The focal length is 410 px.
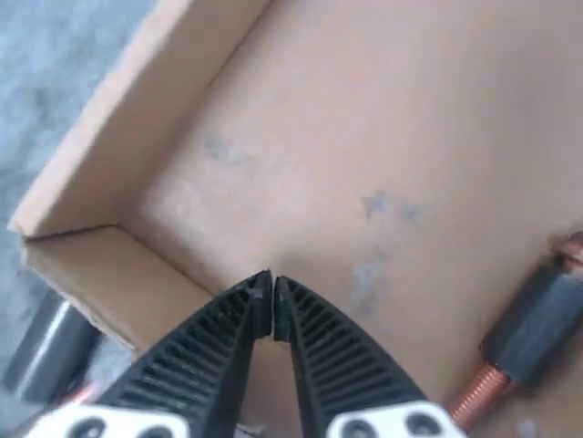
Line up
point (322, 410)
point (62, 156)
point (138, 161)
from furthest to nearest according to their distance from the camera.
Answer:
point (138, 161)
point (62, 156)
point (322, 410)

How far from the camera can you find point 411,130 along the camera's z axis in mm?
149

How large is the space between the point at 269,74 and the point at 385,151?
0.05m

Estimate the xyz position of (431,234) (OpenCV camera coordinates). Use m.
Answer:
(0.048, 0.006, 0.149)

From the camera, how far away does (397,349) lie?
149mm

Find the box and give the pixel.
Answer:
(100, 156)

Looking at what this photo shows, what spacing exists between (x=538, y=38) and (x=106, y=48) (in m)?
0.15

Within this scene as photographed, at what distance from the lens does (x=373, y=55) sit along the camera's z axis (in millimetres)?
148

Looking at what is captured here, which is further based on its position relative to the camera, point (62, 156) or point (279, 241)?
point (279, 241)

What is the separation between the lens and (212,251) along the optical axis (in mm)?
146

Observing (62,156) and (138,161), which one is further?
(138,161)

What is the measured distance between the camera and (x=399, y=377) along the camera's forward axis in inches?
3.45

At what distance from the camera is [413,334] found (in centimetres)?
14.9

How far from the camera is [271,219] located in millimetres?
147

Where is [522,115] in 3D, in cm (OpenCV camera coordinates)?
(8.0, -3.8, 14.9)

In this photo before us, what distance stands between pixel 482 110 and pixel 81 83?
14.3 cm

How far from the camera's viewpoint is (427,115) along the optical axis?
0.490ft

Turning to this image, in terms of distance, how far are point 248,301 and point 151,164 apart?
0.06 m
